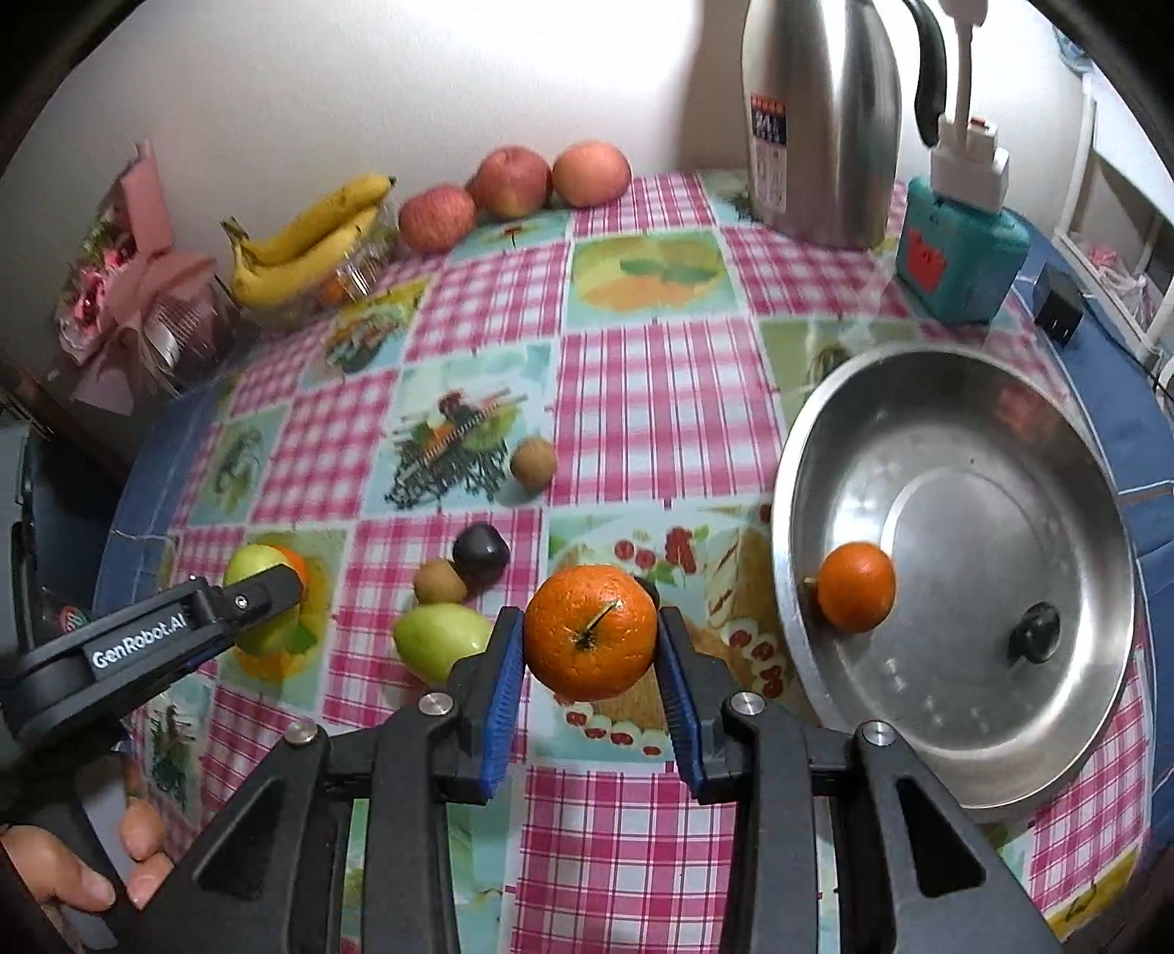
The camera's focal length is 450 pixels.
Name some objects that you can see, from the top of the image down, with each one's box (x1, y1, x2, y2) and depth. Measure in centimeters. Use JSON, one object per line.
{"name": "red apple", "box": [553, 142, 632, 208], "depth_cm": 31.6}
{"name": "red apple", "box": [470, 145, 553, 220], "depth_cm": 32.9}
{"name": "yellow banana", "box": [222, 174, 395, 266], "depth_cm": 32.3}
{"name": "red apple", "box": [398, 184, 476, 255], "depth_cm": 33.8}
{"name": "yellow banana", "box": [232, 205, 379, 308], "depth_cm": 33.2}
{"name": "small brown longan", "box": [510, 436, 558, 494], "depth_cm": 21.0}
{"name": "small brown longan", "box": [413, 558, 468, 605], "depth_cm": 19.2}
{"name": "green fruit", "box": [393, 604, 493, 685], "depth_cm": 16.6}

